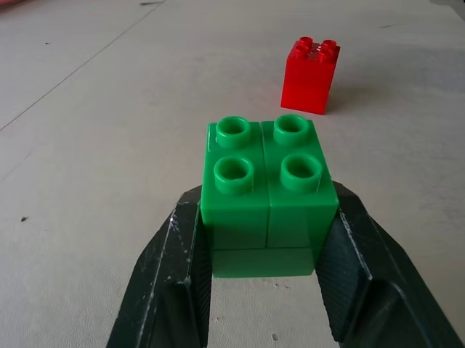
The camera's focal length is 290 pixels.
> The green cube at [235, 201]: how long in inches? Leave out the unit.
1.5
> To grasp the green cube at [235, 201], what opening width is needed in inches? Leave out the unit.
0.6
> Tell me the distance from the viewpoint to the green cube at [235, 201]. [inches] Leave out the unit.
2.7
